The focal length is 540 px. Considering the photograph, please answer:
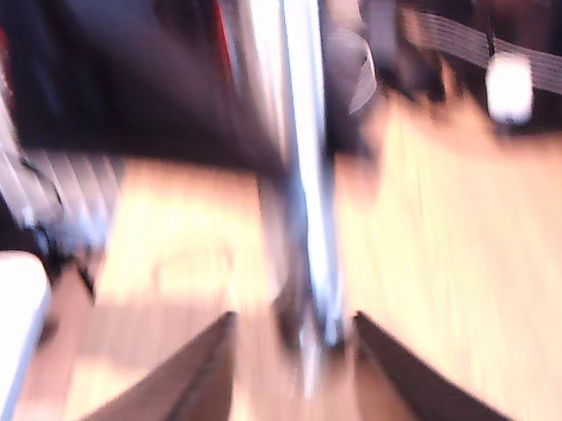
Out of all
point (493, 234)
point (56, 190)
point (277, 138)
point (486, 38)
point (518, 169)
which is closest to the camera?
point (277, 138)

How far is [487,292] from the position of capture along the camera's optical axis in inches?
17.30

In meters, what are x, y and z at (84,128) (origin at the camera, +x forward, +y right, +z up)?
(0.133, -0.048, 0.020)

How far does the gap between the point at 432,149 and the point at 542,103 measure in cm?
14.5

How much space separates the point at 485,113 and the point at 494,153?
0.07 metres

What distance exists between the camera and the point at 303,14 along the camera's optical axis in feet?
0.34

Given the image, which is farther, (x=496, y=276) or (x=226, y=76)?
(x=496, y=276)

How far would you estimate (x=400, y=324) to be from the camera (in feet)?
1.37

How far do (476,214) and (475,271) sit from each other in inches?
2.75

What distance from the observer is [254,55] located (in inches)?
4.03

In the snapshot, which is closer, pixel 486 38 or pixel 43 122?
pixel 43 122

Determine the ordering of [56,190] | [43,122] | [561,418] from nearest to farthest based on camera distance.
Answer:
[43,122] < [561,418] < [56,190]

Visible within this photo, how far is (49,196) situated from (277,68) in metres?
1.32

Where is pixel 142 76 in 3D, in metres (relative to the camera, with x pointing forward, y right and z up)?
(0.116, -0.029, 0.028)

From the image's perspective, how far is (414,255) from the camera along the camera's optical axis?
46.8 cm

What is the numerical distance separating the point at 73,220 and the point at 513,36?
42.38 inches

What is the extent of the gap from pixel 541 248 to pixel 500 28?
14.83 inches

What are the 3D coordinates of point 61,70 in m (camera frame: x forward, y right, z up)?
(0.130, -0.052, 0.033)

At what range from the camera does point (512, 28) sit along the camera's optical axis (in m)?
0.71

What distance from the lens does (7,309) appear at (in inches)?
17.02

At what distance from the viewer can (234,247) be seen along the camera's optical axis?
0.48m

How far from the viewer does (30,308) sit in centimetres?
43.5

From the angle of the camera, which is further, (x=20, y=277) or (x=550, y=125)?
(x=550, y=125)
